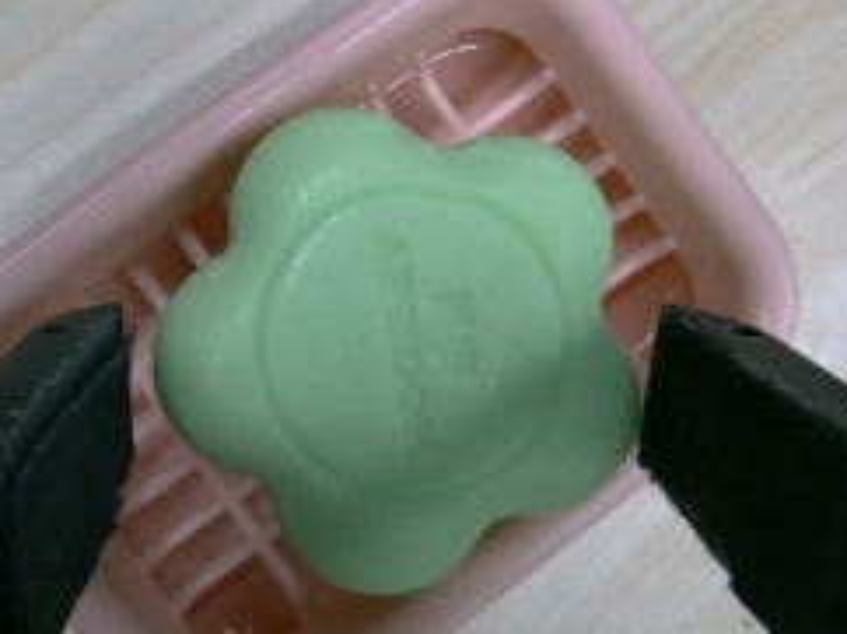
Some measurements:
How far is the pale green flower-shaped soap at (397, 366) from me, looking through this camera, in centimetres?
The camera is 9.6 cm from the pale green flower-shaped soap at (397, 366).
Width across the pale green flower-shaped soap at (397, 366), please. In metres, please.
Probably around 0.062 m.
